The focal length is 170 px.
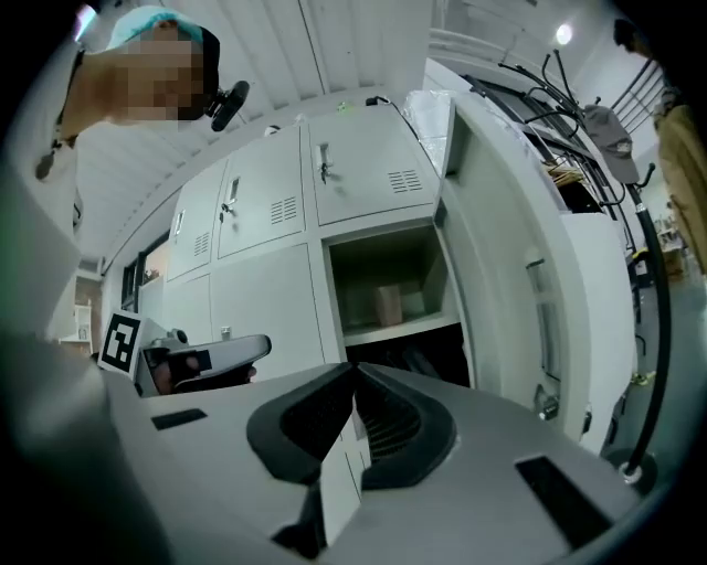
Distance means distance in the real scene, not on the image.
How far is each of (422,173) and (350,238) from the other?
0.765 feet

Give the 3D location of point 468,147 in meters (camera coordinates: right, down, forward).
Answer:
(0.113, -0.133, 0.119)

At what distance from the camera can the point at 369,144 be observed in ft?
1.207

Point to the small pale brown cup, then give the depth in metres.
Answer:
(387, 299), 0.408 metres

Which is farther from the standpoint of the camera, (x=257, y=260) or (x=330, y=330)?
(x=257, y=260)

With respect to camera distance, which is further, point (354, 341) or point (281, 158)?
point (281, 158)

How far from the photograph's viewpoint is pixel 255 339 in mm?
155

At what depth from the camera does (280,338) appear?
0.306 meters

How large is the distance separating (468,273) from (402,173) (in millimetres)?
274

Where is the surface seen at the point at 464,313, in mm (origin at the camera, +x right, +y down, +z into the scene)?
(203, 59, 272)

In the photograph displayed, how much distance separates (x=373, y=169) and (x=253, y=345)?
417mm

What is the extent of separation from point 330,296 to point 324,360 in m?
0.122

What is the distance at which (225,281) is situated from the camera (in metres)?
0.346

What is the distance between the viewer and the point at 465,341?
0.274 metres

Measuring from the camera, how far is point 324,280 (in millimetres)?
318

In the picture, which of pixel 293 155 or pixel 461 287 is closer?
pixel 461 287

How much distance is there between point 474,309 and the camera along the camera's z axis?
0.748ft

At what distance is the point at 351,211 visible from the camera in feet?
1.109
